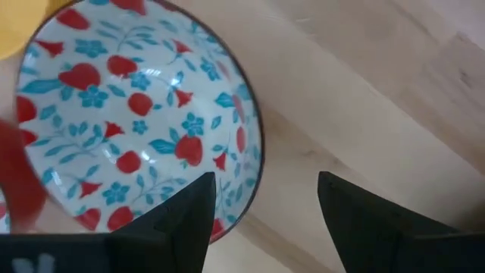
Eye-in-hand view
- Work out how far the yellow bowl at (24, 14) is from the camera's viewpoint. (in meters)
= 0.156
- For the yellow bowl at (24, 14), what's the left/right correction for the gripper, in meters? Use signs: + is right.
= -0.151
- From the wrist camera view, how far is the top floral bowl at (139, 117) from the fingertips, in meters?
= 0.093
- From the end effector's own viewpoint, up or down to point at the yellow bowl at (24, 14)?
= up
